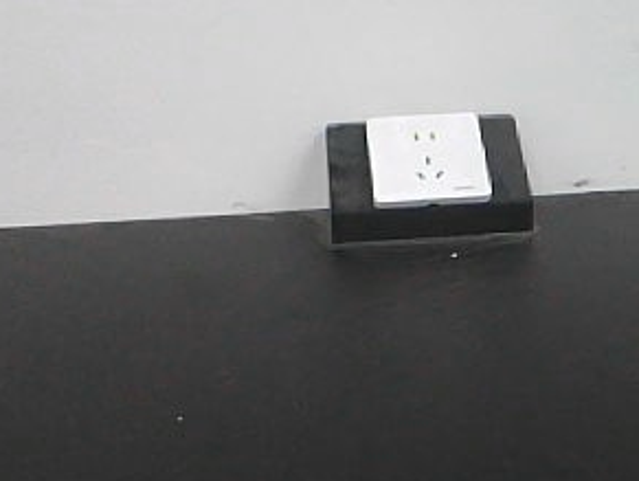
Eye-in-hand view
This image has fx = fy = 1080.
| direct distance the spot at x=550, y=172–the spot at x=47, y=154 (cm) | 39.1 |
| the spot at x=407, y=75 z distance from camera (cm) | 83.0 |
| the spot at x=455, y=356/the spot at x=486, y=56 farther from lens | spot at x=486, y=56 |
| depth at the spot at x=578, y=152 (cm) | 85.3 |
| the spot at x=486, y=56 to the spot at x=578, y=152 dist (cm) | 10.9 |
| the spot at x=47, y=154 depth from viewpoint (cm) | 84.5 |
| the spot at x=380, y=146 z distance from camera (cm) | 80.6 |
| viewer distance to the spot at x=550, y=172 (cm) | 85.8 |
